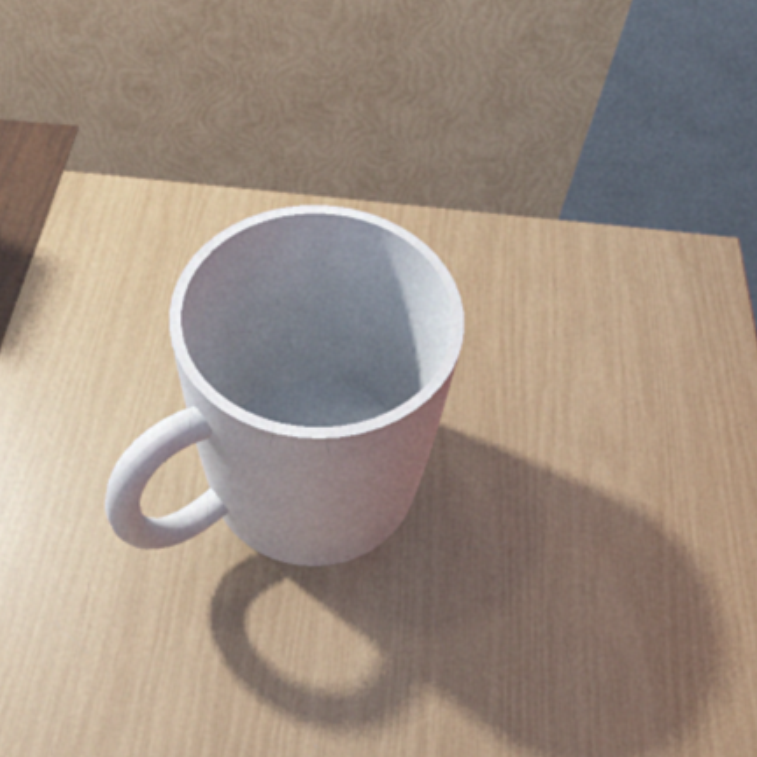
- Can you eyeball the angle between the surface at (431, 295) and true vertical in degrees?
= 0
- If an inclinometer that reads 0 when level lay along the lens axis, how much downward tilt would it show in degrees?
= 55
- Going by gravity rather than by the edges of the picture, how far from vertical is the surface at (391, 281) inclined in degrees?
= 1
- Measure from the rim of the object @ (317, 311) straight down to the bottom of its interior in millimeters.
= 88
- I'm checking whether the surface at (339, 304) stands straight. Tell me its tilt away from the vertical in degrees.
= 2
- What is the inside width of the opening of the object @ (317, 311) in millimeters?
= 78
